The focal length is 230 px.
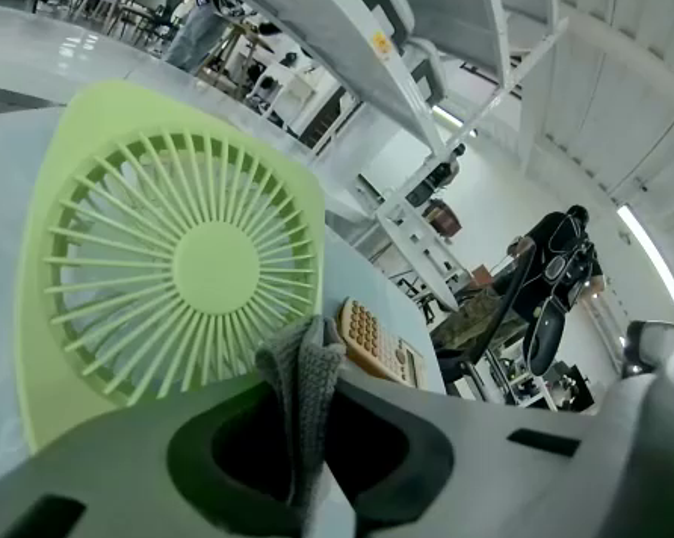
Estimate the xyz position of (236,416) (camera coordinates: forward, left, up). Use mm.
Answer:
(61, 30, -48)

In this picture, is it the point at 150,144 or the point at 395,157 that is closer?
the point at 150,144

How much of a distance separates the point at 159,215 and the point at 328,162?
136.2cm

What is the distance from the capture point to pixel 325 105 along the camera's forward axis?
291.5cm

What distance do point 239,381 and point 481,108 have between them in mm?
1175

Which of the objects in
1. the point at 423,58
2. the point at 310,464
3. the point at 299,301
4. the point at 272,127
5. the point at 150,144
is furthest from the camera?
the point at 272,127

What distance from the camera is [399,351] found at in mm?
274

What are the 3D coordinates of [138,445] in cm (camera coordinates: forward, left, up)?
(3.8, 5.0, -4.8)

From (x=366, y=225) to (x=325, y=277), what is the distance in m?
0.77

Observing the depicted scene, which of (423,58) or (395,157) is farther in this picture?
(395,157)

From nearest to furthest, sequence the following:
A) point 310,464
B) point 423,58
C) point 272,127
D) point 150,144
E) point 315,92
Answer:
point 150,144 → point 310,464 → point 423,58 → point 272,127 → point 315,92

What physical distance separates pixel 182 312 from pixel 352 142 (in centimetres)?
136.6

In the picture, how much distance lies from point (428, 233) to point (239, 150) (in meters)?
2.04

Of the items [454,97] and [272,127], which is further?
[454,97]

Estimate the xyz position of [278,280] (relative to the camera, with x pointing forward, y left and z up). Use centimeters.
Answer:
(10.7, 2.8, -0.6)

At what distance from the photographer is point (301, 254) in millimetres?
121

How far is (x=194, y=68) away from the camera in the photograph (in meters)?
1.45

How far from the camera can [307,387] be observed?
7.8 cm

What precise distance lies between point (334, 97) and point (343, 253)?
354.4cm

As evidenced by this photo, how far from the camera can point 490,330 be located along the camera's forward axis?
1.870 feet

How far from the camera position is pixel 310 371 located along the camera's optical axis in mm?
79

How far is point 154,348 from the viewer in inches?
2.35

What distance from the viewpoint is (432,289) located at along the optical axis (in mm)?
731
